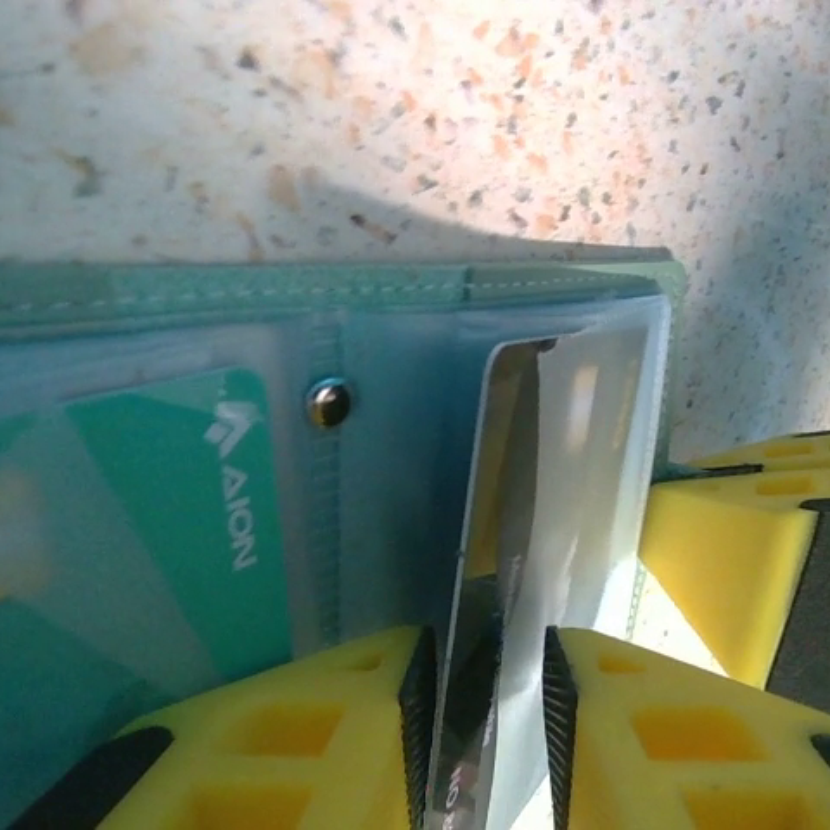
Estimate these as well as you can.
To place the dark card at (507, 521) at the card holder at (135, 294), the robot would have to move it horizontally to the left in the image.
Gripper direction (vertical, image) to get away from the teal card at (170, 504): down.
With the dark card at (507, 521) as the reference, the teal card at (170, 504) lies to the left in the picture.
the depth move for the card holder at (135, 294) to reach the dark card at (507, 521), relative to the camera, is farther
toward the teal card at (170, 504), the camera-relative depth direction for the dark card at (507, 521): closer
